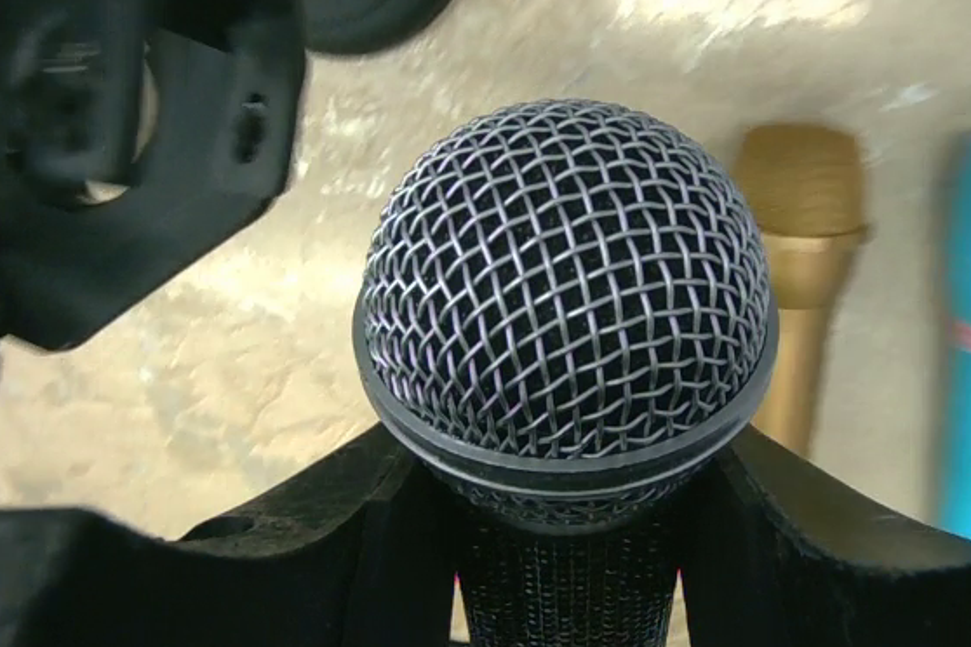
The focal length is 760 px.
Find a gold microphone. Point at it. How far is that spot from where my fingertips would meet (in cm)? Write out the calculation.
Where the fingertips would meet: at (566, 426), depth ~ 14.8 cm
Gold microphone: at (799, 169), depth ~ 23.2 cm
Forward = object depth - fingertip depth = 23.2 - 14.8 = 8.4 cm
Right of the fingertips ~ 7.1 cm
Down from the fingertips ~ -6.4 cm
Distance = sqrt(forward**2 + right**2 + down**2) = sqrt(8.4**2 + 7.1**2 + (-6.4)**2) = 12.7 cm
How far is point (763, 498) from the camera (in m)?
0.08
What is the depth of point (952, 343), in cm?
27.8
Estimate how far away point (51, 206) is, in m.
0.13
